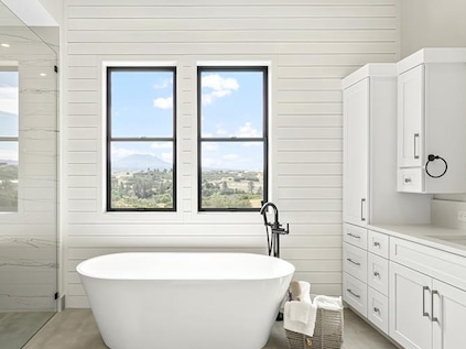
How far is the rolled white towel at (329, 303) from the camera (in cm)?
289.1
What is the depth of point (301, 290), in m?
3.029
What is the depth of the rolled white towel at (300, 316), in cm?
277.7
